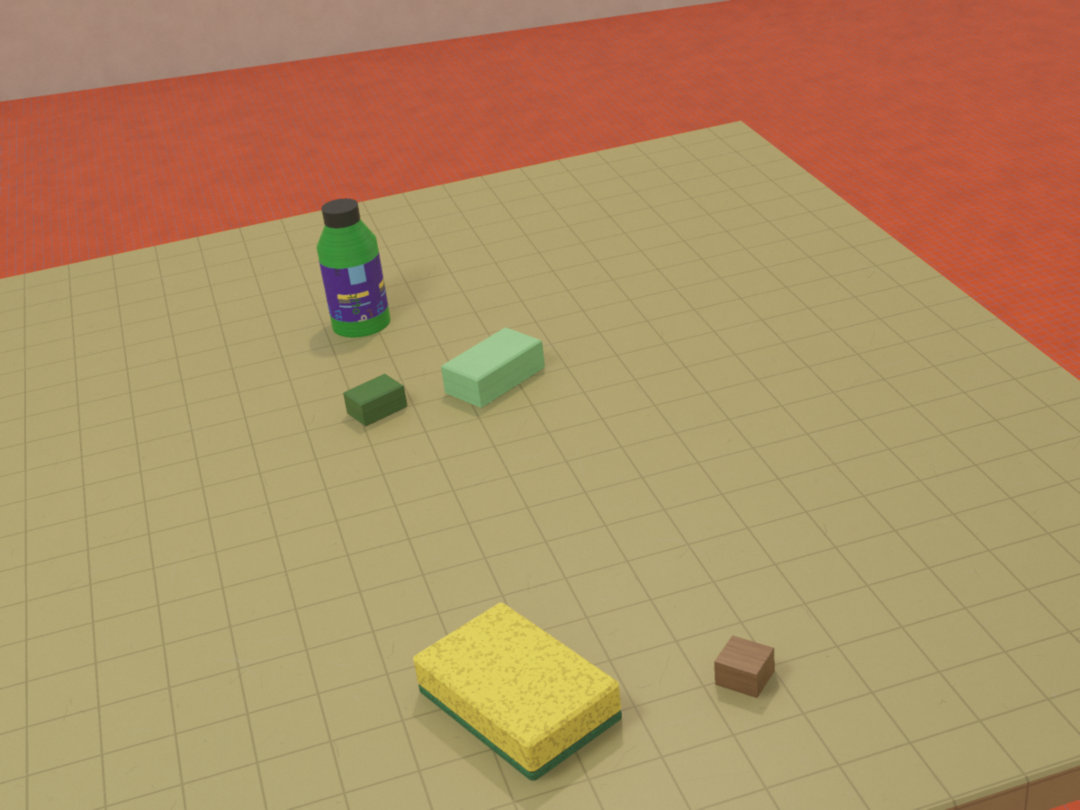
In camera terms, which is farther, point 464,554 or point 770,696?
point 464,554

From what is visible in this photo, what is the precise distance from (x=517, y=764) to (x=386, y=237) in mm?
709

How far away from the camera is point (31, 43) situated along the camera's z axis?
3.946 m

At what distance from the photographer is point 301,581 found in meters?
0.935

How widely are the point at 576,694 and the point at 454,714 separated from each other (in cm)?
7.5

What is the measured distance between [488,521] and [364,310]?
0.297 meters

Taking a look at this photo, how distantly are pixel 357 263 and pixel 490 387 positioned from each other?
0.563 feet

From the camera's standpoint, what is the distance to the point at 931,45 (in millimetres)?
3651

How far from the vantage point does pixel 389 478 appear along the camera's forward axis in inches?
40.42

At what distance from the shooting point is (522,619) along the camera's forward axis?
0.839 m

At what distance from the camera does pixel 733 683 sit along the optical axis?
80.8cm

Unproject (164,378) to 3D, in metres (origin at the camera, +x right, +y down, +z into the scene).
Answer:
(-0.306, -0.022, 1.183)

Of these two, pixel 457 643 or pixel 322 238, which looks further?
pixel 322 238

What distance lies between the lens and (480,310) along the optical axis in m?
1.230

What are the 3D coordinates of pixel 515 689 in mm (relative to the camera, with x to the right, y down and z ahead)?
(-13, 155, 790)

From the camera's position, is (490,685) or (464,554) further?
(464,554)

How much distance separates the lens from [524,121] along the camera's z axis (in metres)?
3.480
